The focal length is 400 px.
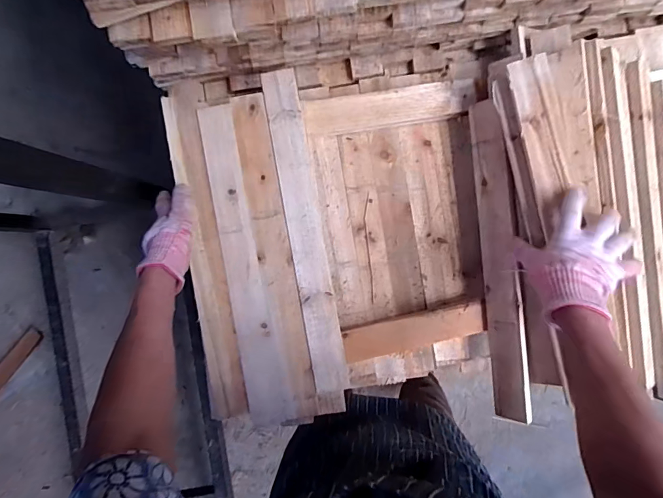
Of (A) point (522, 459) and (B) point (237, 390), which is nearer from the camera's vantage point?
(B) point (237, 390)

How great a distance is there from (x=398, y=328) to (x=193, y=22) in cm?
52.2

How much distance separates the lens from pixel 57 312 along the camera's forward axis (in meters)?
1.104

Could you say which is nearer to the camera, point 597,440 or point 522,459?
point 597,440

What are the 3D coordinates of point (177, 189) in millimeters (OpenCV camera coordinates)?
(-224, -86, 583)

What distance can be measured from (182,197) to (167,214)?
3.9cm

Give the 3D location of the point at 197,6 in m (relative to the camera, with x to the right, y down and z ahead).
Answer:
(-0.166, -0.300, 0.501)

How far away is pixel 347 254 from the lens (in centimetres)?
67.8

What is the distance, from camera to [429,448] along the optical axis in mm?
640

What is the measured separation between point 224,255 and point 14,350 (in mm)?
1106

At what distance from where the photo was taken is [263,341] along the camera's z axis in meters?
0.614

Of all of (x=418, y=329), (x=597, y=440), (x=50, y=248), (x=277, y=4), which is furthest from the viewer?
(x=50, y=248)

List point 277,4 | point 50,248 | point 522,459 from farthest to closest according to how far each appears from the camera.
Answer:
point 522,459 > point 50,248 > point 277,4

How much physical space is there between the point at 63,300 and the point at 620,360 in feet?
4.215

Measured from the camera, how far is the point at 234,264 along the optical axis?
0.614 m

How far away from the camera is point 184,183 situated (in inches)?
23.46

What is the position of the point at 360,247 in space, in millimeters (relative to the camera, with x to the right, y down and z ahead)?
(49, -2, 679)

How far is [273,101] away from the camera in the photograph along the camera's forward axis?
615 mm

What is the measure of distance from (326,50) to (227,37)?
170mm

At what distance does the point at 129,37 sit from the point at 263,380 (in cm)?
50.4

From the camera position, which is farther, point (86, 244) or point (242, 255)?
point (86, 244)

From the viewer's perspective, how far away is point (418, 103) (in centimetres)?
64.7

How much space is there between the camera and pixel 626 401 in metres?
0.382
